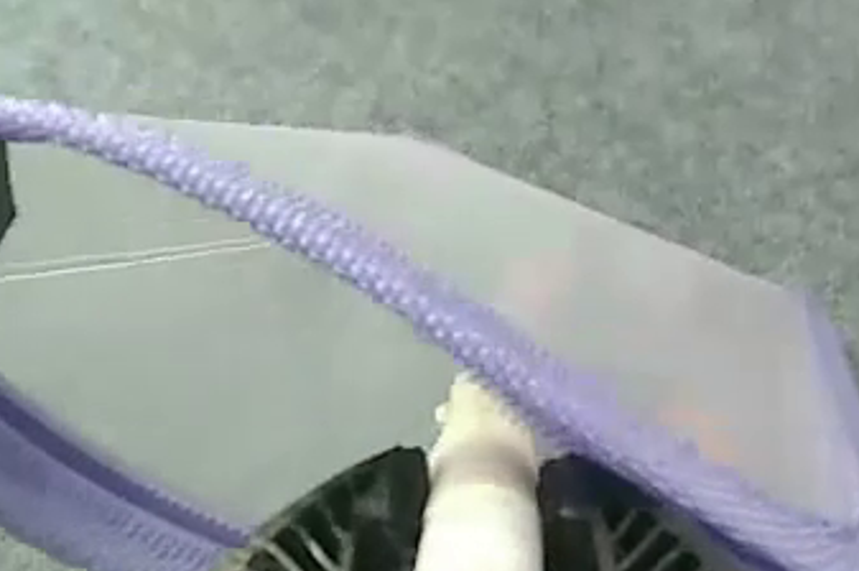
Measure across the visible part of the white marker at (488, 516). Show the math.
True size ≈ 1.2 cm
Opposite edges: (424, 516), (539, 516)
Apparent size = 539 − 424 = 115 px
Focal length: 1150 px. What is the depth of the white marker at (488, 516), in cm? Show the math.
Depth = focal length × true size / apparent size = 1150 × 1.2 / 115 = 12.0 cm
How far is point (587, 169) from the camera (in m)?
0.35
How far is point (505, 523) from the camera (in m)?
0.12
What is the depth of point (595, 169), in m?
0.35
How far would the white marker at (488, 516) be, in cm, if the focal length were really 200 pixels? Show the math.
Depth = focal length × true size / apparent size = 200 × 1.2 / 115 = 2.1 cm
